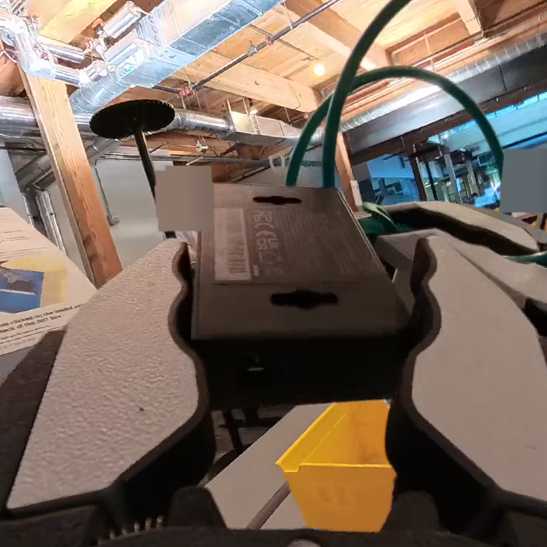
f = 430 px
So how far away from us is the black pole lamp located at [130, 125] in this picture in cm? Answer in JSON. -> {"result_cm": 217.7}
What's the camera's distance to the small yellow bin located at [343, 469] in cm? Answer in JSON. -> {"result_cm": 45.8}
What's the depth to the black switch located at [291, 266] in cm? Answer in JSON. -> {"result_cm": 11.7}
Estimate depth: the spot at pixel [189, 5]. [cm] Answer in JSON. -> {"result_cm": 274.8}
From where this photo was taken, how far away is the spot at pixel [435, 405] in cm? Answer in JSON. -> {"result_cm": 7.2}
